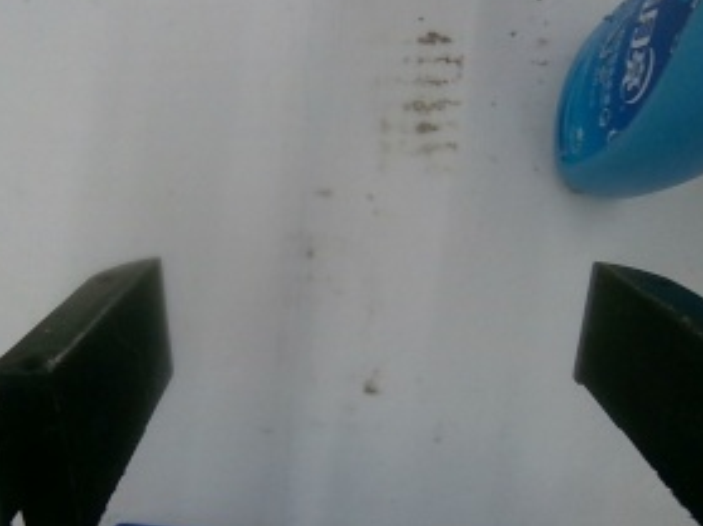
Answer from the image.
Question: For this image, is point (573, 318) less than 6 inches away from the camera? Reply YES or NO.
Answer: NO

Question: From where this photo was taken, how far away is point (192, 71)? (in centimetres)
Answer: 27.8 centimetres

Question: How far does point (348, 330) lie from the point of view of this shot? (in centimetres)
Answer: 28.0 centimetres

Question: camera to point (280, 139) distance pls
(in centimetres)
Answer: 27.9 centimetres

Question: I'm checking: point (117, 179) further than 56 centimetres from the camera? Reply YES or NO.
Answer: NO

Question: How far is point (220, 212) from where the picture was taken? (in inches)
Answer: 11.0 inches

